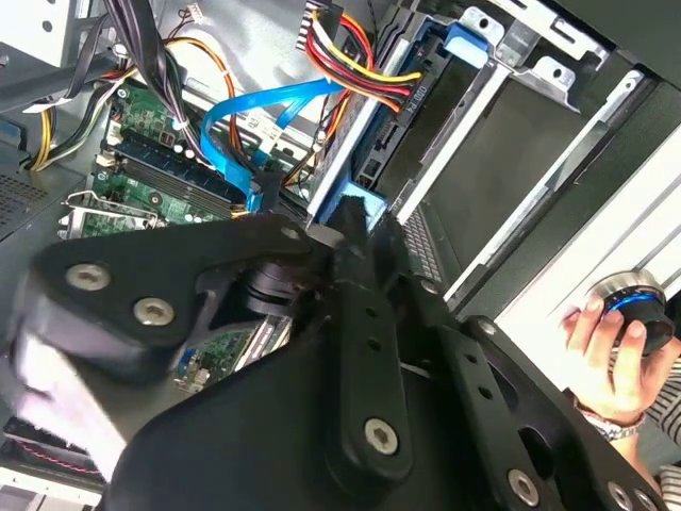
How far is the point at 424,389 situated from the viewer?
0.288 ft

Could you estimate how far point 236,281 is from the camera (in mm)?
98

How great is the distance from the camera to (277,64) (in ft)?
1.01

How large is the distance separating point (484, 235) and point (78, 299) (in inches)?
8.68

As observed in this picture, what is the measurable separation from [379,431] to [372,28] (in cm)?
29.5

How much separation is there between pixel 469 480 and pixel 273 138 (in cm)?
24.8

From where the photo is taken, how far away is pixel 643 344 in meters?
0.37

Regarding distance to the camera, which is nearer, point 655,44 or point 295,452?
point 295,452

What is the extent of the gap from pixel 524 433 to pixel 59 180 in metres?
0.36

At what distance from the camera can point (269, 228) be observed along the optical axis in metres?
0.11

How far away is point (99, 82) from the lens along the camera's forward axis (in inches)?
11.84

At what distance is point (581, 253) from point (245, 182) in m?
0.35

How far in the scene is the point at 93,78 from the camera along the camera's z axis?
254 millimetres

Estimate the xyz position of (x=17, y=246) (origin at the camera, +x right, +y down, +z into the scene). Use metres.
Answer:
(-0.218, -0.005, 0.283)

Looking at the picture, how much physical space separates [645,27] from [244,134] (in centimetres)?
24.6

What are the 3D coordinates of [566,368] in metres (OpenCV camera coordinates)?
(0.234, 0.118, 0.430)

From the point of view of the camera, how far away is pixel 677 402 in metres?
0.70

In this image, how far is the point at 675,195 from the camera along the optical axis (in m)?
0.36

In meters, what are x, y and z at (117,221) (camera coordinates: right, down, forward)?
(-0.189, -0.027, 0.360)

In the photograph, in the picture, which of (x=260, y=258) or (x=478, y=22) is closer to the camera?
(x=260, y=258)

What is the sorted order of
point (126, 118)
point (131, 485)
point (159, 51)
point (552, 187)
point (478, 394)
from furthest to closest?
point (126, 118)
point (159, 51)
point (552, 187)
point (478, 394)
point (131, 485)

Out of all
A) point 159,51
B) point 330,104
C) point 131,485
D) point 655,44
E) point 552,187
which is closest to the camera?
point 131,485

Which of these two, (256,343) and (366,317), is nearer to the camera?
(366,317)
